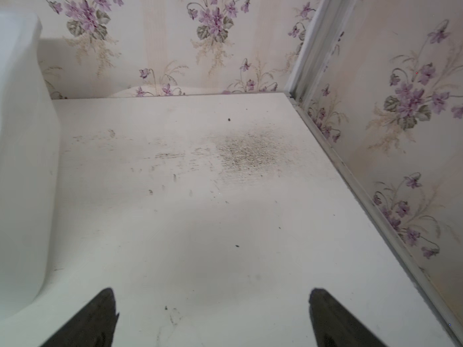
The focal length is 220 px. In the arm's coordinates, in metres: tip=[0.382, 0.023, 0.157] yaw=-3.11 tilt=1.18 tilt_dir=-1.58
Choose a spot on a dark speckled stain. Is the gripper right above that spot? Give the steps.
Dark speckled stain: at (250, 152)
Going straight down, the gripper lands at: (194, 344)
Offset right in the picture ≈ 0.082 m
Offset up in the picture ≈ 0.246 m
Picture right, in the arm's axes = (cos(yaw), sin(yaw)) = (cos(-3.11), sin(-3.11)) = (-1.000, -0.032)
Picture up, in the arm's axes = (-sin(yaw), cos(yaw)) = (0.032, -1.000)
Move = offset right · picture right + offset up · picture up = 0.082 · (-1.000, -0.032) + 0.246 · (0.032, -1.000) = (-0.074, -0.249) m
New position = tip + move = (0.382, 0.023) + (-0.074, -0.249) = (0.308, -0.226) m
Length of the move = √((-0.074)² + (-0.249)²) = 0.260 m
Lined up (within 0.02 m)? 0.260 ≥ 0.02, so no
